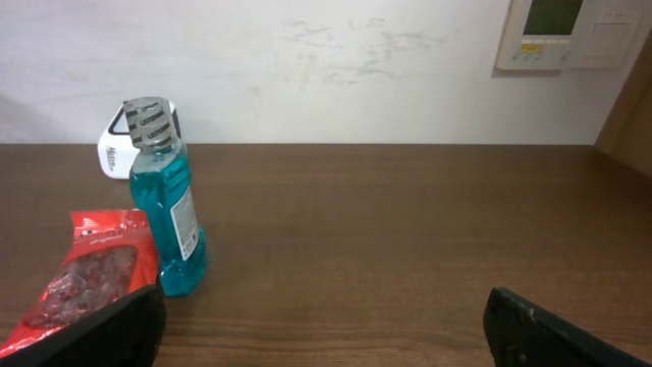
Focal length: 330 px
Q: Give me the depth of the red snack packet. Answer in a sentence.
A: The camera sees the red snack packet at a depth of 0.290 m.
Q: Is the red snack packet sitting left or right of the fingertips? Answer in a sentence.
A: In the photo, the red snack packet is found to the left of the gripper.
